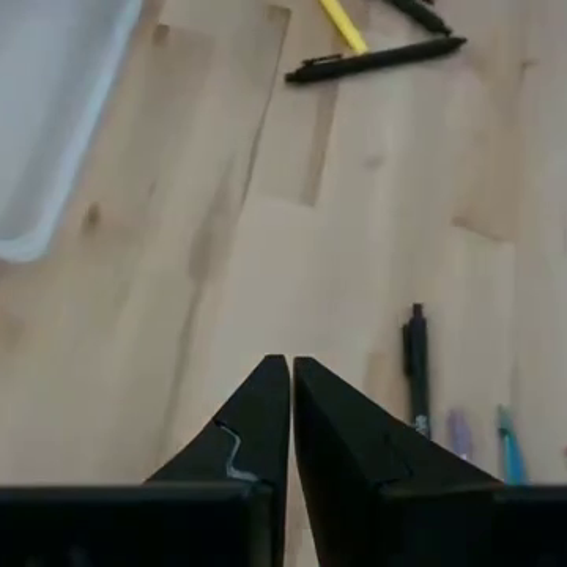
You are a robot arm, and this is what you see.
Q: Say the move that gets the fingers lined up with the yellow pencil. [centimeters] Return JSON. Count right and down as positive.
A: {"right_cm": 6.5, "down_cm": -10.4}
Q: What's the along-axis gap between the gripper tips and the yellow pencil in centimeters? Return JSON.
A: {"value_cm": 30.8}
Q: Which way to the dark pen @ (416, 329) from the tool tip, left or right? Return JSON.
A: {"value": "right"}
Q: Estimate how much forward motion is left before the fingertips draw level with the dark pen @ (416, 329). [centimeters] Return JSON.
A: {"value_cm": 17.3}
